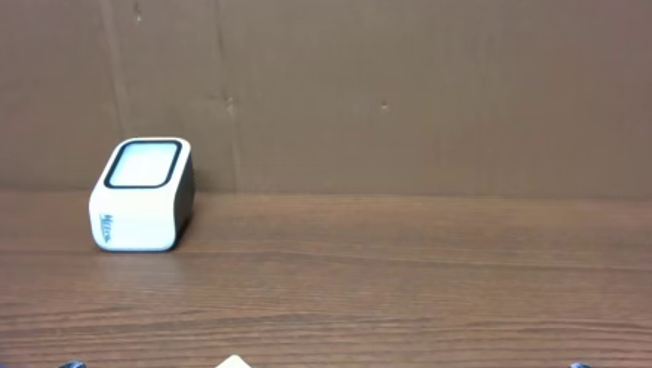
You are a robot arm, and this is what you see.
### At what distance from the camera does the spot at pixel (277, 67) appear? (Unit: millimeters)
593

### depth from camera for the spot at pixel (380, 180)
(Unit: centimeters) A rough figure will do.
64

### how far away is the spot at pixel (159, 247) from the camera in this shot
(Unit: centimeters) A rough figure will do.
50

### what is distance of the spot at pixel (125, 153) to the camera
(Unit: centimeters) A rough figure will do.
54

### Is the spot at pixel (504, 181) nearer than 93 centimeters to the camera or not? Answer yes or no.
yes

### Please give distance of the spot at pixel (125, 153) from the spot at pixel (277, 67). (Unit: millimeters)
205

